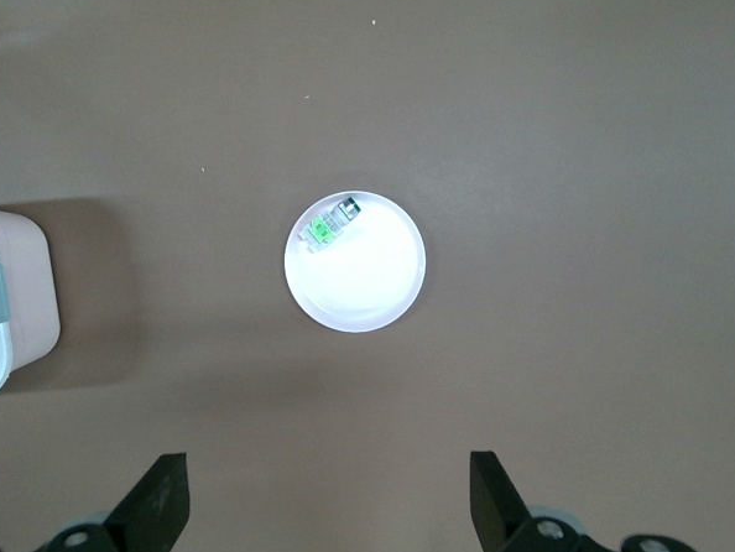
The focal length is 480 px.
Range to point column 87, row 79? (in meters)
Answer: 0.63 meters
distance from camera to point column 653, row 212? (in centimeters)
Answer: 64 centimeters
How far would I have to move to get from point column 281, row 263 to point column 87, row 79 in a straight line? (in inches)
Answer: 14 inches
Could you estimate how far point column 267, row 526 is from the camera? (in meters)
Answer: 0.67 meters
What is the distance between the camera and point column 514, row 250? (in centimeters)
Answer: 65 centimeters
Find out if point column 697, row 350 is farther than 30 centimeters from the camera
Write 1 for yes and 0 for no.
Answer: 1
